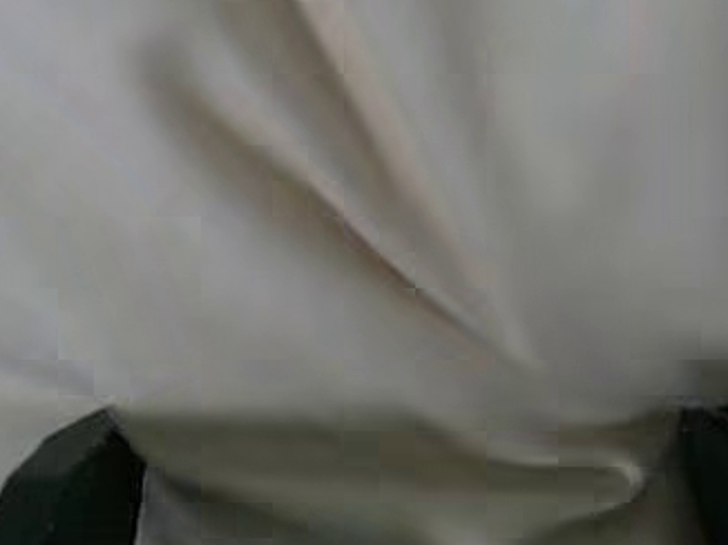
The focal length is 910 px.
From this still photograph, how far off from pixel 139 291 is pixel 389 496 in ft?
0.118

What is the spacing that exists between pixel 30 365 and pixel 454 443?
0.048 m

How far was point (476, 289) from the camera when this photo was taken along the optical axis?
9.1cm

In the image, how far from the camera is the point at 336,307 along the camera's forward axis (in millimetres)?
87

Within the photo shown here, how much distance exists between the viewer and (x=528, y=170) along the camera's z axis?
72mm

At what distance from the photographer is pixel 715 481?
0.316ft

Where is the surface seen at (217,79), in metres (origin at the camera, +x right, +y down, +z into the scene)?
(-0.013, -0.017, 0.080)

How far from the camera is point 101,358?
96 mm

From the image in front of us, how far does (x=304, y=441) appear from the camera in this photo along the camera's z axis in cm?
9.9

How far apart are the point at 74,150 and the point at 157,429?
0.034 meters

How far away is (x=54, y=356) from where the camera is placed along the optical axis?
0.097 metres

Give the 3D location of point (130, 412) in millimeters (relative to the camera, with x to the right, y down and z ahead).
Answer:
(-26, 15, 98)

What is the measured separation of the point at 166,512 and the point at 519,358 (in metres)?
0.044

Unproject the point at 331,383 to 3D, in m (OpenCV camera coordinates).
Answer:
(-0.003, 0.011, 0.092)

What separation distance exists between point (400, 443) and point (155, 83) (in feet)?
0.149

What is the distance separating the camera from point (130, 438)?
0.099 metres

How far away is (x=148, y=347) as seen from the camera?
0.093 m
